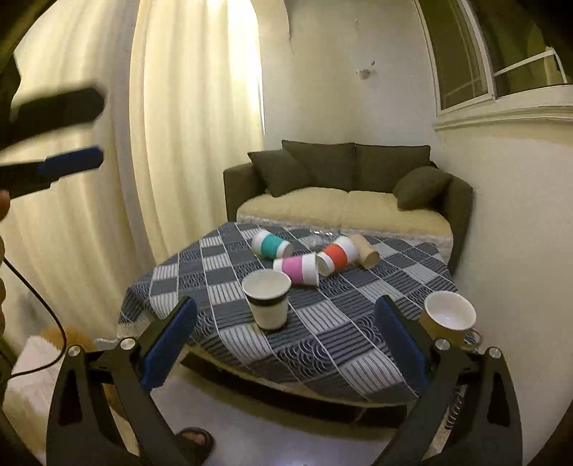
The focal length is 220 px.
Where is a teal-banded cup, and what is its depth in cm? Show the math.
Pixel: (271, 244)
Opposite edges: (264, 258), (276, 236)
Size in the image = sqrt((276 - 264)**2 + (258 - 236)**2) = 25 px
Real size ~ 6.8 cm
Depth = focal length * real size / size in the image = 220 * 6.8 / 25 = 59.8 cm
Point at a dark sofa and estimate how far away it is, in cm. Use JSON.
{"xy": [344, 186], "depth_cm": 146.8}
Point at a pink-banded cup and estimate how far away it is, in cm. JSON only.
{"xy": [297, 270], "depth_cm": 45.2}
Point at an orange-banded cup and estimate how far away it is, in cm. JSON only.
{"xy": [337, 255], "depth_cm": 49.7}
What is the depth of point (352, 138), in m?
1.479
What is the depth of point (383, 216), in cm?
96.6
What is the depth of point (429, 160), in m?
1.150
